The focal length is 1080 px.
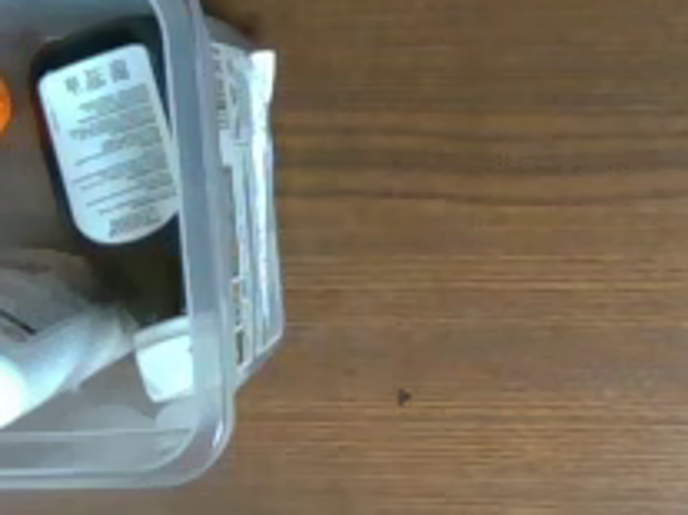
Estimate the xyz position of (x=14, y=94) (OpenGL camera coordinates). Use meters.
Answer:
(-0.109, 0.054, -0.374)

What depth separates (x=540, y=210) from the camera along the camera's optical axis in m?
0.34

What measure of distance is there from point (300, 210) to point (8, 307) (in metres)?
0.10

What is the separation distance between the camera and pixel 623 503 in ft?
1.14

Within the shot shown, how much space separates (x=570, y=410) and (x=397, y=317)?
6.5 cm

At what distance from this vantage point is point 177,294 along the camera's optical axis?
32.3 cm

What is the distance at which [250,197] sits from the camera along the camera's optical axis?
329 millimetres

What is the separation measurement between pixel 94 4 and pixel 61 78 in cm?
2.5

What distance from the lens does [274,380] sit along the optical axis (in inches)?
14.46

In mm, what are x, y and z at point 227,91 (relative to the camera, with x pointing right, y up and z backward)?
(-31, 46, -307)

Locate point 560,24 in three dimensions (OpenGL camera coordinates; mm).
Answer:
(68, 72, -335)

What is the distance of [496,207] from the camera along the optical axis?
34.5 centimetres

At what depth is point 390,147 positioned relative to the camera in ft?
1.15

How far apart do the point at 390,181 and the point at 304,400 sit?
0.08m

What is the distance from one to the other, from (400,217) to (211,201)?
0.10 m

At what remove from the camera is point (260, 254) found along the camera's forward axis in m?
0.33

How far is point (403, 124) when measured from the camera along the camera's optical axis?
0.35 metres

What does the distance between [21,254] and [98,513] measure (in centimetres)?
9.5

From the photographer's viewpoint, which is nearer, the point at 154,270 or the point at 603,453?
the point at 154,270
